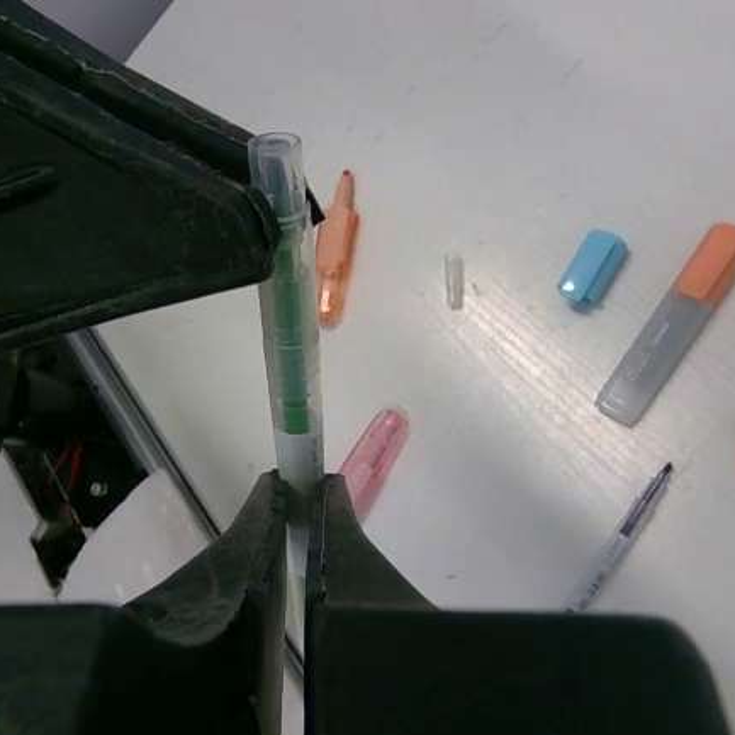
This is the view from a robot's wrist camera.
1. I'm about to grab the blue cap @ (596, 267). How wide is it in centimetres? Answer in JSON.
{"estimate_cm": 2.6}
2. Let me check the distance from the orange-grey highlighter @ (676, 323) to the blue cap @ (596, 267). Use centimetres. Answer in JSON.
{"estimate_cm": 5.3}
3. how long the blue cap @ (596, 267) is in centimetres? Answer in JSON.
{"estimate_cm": 4.7}
